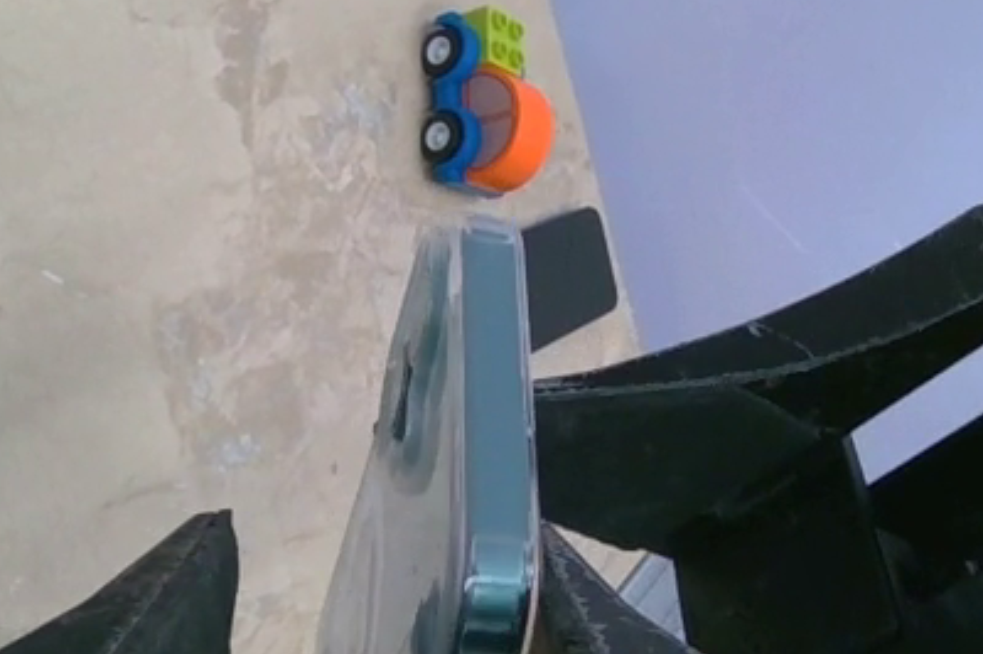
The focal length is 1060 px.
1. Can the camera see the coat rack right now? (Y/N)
N
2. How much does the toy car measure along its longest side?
about 10.1 centimeters
